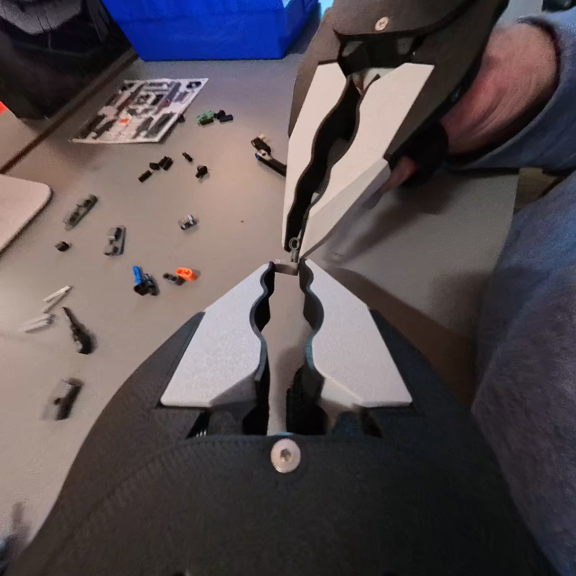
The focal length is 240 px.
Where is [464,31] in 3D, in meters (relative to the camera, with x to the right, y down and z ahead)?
(0.072, -0.105, 0.099)

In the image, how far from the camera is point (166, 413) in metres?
0.06

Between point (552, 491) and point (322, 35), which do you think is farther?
point (322, 35)

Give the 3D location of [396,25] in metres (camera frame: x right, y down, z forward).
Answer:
(0.049, -0.119, 0.110)

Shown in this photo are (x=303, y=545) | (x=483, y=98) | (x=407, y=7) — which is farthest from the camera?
(x=483, y=98)

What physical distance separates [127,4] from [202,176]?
32.1cm

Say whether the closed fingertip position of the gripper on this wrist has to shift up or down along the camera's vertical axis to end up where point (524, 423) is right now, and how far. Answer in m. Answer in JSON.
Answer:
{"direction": "down", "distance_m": 0.067}

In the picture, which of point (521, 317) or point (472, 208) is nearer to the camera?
point (521, 317)

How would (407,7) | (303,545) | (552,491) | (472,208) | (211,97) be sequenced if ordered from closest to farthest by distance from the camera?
(303,545) < (552,491) < (407,7) < (472,208) < (211,97)

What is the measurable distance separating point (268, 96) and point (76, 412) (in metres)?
0.38

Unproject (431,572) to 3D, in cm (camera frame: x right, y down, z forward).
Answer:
(2.2, 4.3, 3.6)

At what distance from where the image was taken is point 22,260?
9.86 inches

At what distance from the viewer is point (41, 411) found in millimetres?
177

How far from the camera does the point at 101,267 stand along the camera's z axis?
22.9cm

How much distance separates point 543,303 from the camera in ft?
0.33

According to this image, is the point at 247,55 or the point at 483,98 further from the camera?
the point at 247,55

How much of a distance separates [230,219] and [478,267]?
0.674 feet

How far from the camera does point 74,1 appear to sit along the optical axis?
370 mm

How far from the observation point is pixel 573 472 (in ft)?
0.25

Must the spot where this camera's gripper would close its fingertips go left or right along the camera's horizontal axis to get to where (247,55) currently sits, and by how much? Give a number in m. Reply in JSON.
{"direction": "left", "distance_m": 0.059}

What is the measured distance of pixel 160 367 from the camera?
7.2 cm

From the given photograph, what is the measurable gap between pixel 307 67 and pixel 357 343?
0.518 ft

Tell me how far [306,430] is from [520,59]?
0.24m

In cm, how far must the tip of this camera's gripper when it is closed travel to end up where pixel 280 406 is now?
9.1

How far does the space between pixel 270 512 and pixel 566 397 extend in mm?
106

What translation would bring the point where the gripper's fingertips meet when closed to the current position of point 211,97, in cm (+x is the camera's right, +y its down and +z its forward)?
(-10.5, -24.6, 18.0)

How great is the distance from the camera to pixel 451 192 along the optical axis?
0.667 feet
